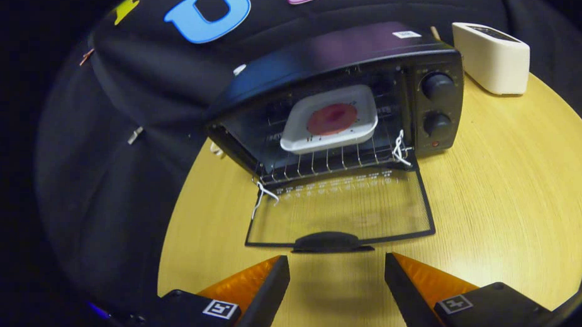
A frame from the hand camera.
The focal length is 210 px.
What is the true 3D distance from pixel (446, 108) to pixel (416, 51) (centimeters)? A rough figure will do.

It's about 10 centimeters.

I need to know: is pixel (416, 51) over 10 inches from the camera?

no

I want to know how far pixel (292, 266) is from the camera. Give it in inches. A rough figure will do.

About 11 inches.

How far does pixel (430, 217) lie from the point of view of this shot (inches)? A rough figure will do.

9 inches from the camera.

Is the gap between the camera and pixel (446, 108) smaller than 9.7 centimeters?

no

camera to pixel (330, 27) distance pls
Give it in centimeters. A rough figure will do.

About 56 centimeters from the camera.

